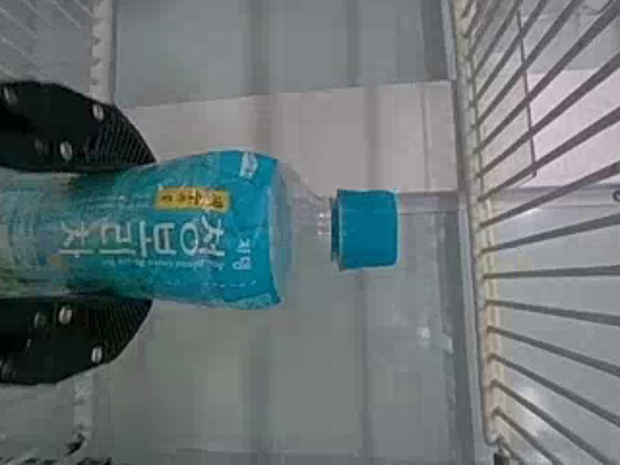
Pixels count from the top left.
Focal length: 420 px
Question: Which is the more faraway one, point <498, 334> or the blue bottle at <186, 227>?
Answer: point <498, 334>

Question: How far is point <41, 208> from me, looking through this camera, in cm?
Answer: 14.8 cm

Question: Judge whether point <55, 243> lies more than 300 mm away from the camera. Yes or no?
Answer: no

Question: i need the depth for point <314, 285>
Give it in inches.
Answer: 12.4 in

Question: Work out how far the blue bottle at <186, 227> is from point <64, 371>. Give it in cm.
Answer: 6.0 cm

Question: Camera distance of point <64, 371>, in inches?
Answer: 5.1 in

